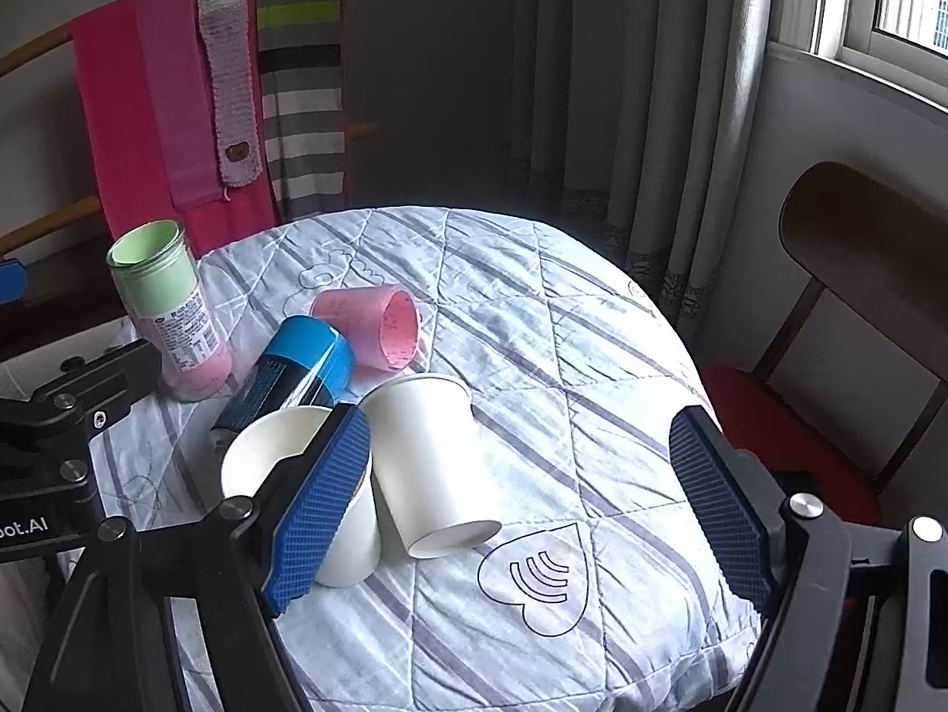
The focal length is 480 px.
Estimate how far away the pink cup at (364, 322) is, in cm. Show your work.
Physical size ≈ 6.0 cm
Opposite edges: (362, 287), (369, 371)
Size in pixels = √((369 - 362)² + (371 - 287)²) = 84 px
Depth = focal length · physical size / size in pixels = 480 · 6.0 / 84 = 34.3 cm
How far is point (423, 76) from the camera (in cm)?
134.3
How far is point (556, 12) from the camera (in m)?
0.98
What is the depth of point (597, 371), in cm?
34.5
